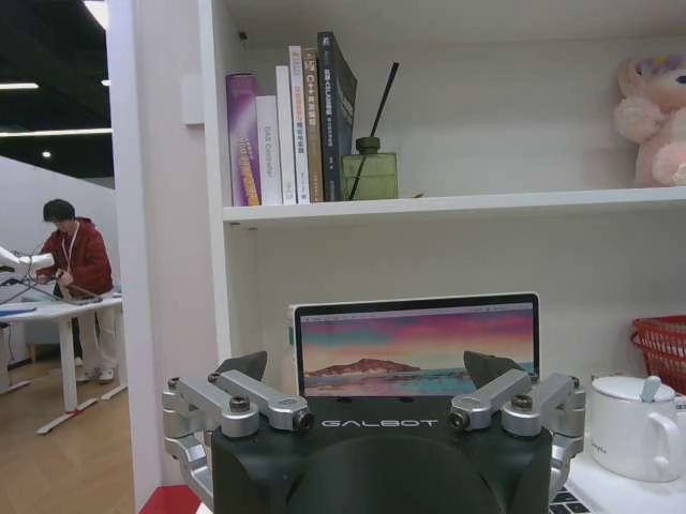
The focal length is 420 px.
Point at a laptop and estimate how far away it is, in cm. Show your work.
Position in the image: (401, 348)
Edge pixels: (296, 354), (538, 341)
Apparent span = sqrt((538 - 296)^2 + (354 - 341)^2) = 242 px
True span: about 30.0 cm
Depth = focal length * true span / apparent span = 420 * 30.0 / 242 = 52.1 cm
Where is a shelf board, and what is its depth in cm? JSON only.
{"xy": [601, 200], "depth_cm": 58.4}
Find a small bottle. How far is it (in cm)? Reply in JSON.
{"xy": [377, 184], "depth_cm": 69.0}
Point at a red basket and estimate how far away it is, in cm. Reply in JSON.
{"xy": [658, 337], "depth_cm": 74.3}
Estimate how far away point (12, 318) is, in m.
2.75
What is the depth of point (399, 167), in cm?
81.9
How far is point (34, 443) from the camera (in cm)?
245.2
